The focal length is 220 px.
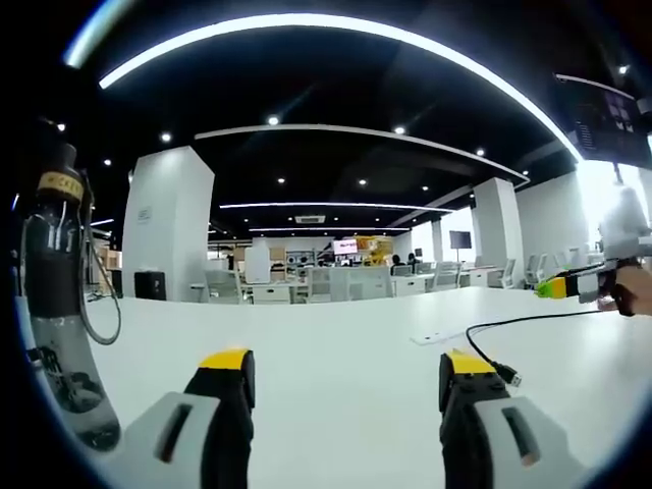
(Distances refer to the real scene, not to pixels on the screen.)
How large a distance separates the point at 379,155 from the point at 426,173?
1.253 meters

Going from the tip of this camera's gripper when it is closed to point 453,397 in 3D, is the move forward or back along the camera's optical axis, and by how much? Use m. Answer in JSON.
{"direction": "back", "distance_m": 0.058}

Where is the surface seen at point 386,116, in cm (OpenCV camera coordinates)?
(58.6, -180.2, 245.2)

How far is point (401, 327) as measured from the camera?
0.498 meters

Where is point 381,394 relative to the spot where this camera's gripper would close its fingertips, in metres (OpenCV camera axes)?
(0.049, 0.122, 0.088)

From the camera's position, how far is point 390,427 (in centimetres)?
14.9

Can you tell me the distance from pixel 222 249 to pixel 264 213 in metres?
1.501

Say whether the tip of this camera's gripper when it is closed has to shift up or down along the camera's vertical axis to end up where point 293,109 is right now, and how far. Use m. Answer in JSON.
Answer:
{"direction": "up", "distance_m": 1.838}

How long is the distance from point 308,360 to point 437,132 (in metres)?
3.417

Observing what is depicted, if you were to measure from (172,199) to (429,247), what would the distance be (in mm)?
5856

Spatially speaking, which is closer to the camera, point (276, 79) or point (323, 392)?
point (323, 392)

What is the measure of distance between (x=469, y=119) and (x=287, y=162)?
10.026 ft

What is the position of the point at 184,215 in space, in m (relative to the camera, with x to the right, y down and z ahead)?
(-1.964, -0.433, 2.111)

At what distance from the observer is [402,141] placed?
118.94 inches

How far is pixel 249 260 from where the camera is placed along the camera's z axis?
82.38 inches

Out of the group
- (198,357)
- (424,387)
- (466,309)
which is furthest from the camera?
(466,309)

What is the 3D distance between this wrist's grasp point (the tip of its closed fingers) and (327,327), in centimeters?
44.4

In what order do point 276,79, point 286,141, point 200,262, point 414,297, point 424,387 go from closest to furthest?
point 424,387
point 414,297
point 276,79
point 200,262
point 286,141

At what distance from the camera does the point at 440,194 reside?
498.6 centimetres

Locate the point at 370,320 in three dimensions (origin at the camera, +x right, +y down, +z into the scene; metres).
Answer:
(0.079, 0.204, 0.601)

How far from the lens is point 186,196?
212.3 cm

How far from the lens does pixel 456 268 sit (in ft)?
8.466

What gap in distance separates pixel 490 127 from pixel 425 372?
3.560m

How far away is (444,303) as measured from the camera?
2.457 ft

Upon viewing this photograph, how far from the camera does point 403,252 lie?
557.2 centimetres

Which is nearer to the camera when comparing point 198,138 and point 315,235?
point 198,138
